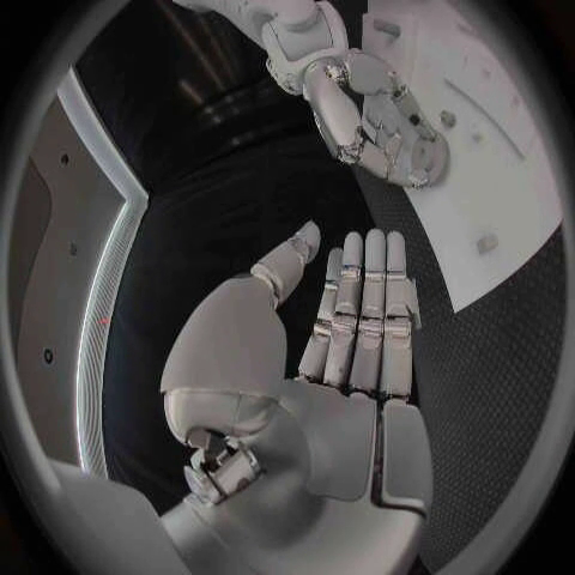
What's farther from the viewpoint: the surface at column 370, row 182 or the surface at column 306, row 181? the surface at column 306, row 181
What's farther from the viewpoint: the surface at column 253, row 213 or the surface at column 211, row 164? the surface at column 211, row 164
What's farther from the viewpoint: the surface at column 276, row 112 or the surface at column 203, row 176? the surface at column 203, row 176
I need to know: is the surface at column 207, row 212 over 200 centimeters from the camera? nope
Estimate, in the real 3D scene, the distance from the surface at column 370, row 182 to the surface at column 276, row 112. roughly 110.1 centimeters
